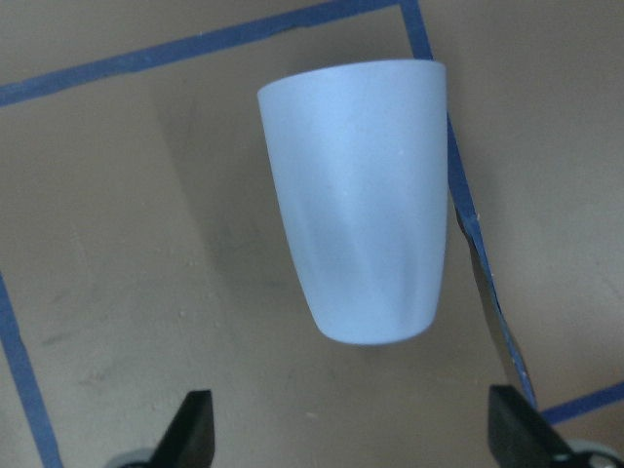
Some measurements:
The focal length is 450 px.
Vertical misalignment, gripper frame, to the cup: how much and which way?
0.071 m up
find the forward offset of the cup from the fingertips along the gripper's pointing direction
0.022 m
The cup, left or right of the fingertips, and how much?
0.004 m to the right
